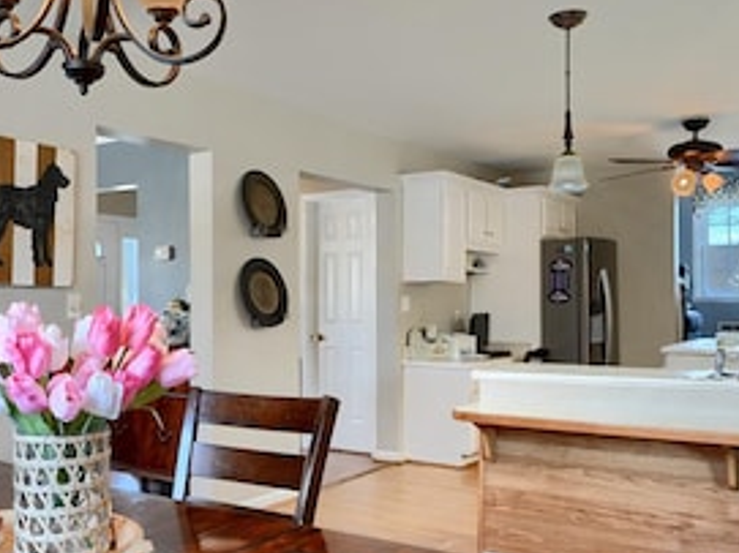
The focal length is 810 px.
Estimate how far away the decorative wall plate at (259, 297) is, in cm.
473.8
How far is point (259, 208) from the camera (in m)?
4.67
